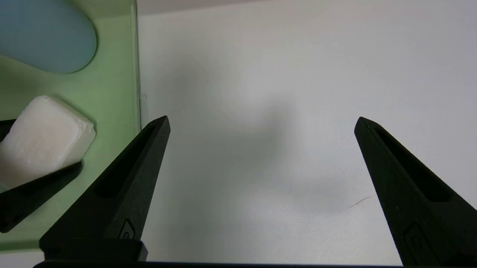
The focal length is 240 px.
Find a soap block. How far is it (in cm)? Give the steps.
Position in the image: (49, 139)
Endpoints: (10, 128), (65, 166)
Apparent size = sqrt((65 - 10)^2 + (166 - 128)^2) = 67 px
Real size: about 6.1 cm
Distance = focal length * real size / apparent size = 240 * 6.1 / 67 = 21.9 cm
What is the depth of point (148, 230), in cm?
22.7
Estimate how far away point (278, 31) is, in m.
0.243
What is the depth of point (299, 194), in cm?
22.4
